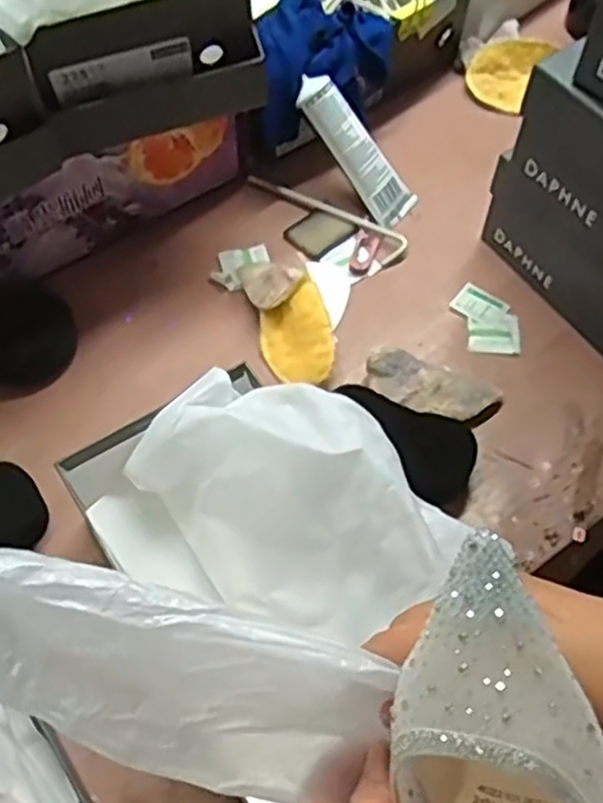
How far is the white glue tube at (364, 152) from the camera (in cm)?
69.1
